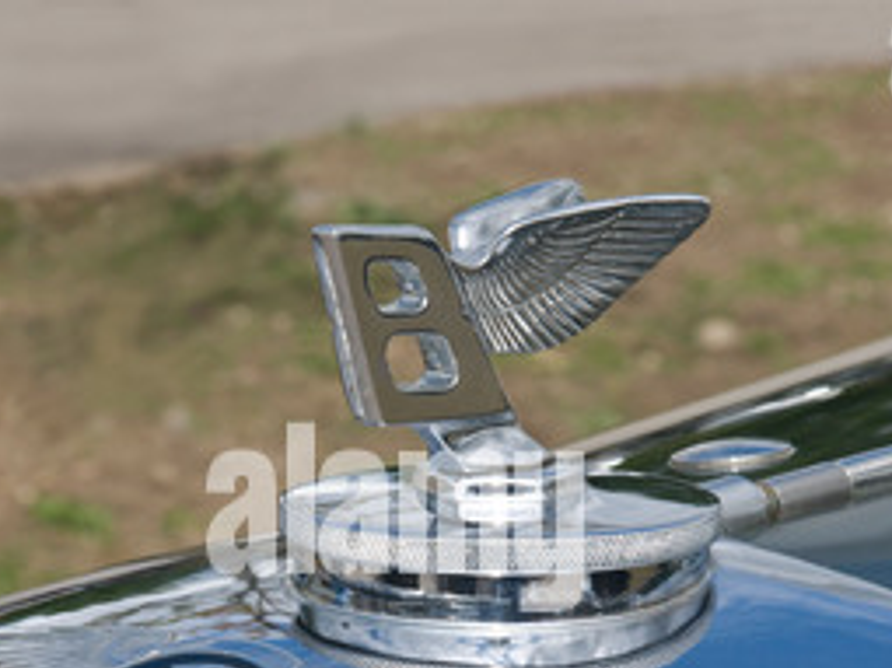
Along the camera's viewing axis, the spot at pixel [264, 659] is 68.3 centimetres out.
As far as I can tell, the letter b on badge located at [404, 327] is 67.2 centimetres from the camera.
The spot at pixel [362, 589] appears at a camera distance of 67.5 centimetres.
The spot at pixel [750, 568] is at a depth of 71.6 centimetres.
The distance from the camera to the spot at pixel [344, 278] comes out to 66.5 centimetres.
